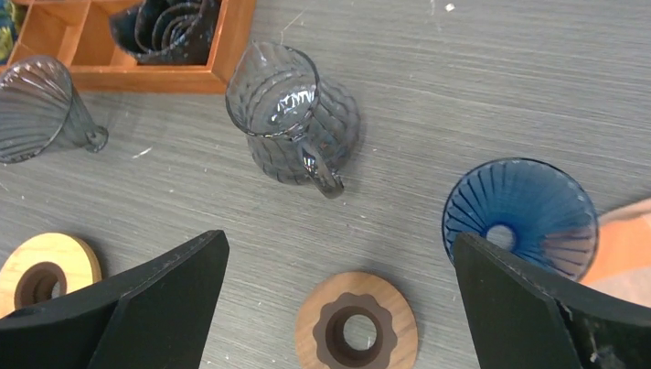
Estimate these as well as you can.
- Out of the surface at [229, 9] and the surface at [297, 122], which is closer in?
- the surface at [297, 122]
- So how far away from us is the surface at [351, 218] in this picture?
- 0.361 metres
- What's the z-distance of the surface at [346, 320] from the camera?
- 0.339 metres
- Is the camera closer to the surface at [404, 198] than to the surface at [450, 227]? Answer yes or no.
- no
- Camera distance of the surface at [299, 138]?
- 0.304 metres
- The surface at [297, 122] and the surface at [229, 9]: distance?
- 0.178 metres
